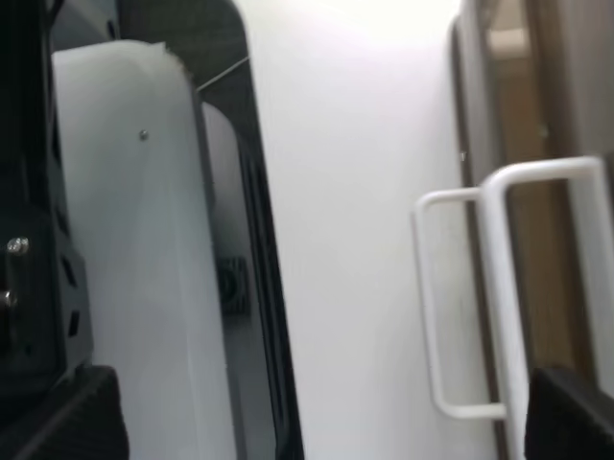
> Would you say the point at 112,411 or the point at 332,92 is farther from the camera?
The point at 332,92.
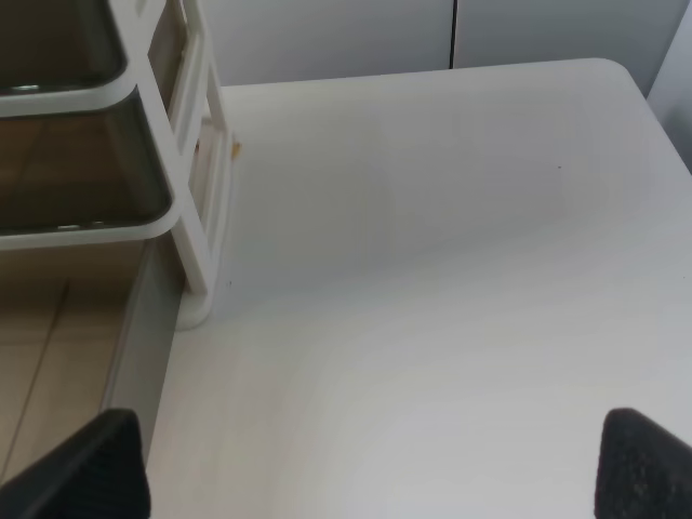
> Would you say the point at 513,407 or the point at 225,238 is farther from the camera?
The point at 225,238.
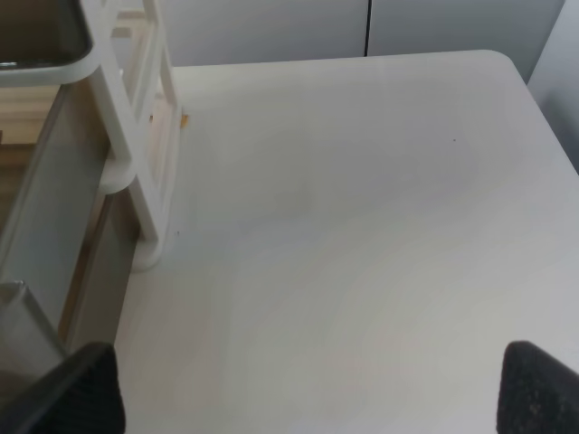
> Would you say the point at 399,419 or the point at 57,150 is farther from the camera?
The point at 399,419.
